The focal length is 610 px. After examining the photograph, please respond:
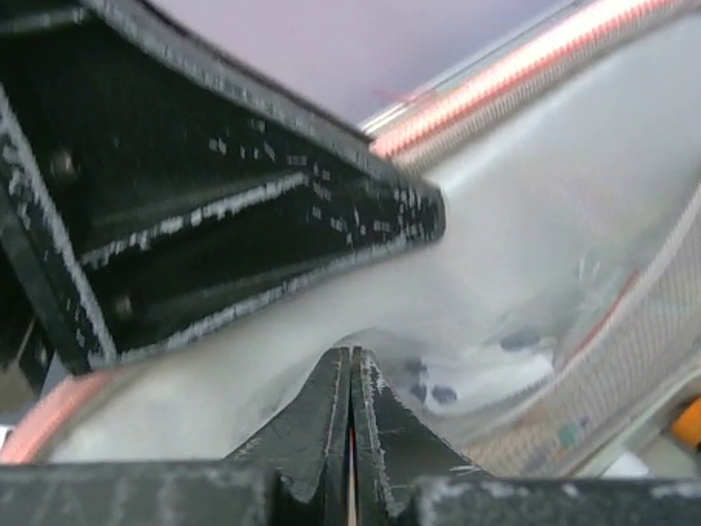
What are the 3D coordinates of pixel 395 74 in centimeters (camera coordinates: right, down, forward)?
(4.5, -18.8, 61.4)

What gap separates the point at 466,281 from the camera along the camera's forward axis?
0.162 meters

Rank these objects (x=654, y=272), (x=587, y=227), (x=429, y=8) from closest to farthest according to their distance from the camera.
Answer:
(x=587, y=227) < (x=654, y=272) < (x=429, y=8)

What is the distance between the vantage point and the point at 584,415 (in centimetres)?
23.9

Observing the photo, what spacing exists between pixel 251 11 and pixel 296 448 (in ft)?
1.621

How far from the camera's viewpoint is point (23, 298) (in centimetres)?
11.0

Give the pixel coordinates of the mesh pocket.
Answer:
(669,326)

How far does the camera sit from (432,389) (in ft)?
0.596

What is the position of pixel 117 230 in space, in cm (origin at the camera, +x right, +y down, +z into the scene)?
(-4.3, -0.6, 11.2)

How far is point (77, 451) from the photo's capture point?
14.7cm

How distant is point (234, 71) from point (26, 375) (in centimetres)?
6.5

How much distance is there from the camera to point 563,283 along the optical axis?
181mm

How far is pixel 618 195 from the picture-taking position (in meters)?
0.166

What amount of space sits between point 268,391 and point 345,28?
1.540 ft

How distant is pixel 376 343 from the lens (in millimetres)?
164

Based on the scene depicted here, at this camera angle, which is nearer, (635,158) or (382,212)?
(382,212)

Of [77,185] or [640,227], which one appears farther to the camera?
[640,227]

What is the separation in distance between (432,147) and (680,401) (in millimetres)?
295
